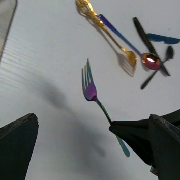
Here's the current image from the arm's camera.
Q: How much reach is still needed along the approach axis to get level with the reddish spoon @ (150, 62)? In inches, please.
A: 10.8 in
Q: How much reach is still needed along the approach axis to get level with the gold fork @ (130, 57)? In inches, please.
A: 9.1 in
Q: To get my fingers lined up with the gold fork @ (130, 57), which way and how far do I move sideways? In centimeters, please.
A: Right by 6.7 cm
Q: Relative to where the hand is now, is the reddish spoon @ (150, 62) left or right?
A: Right
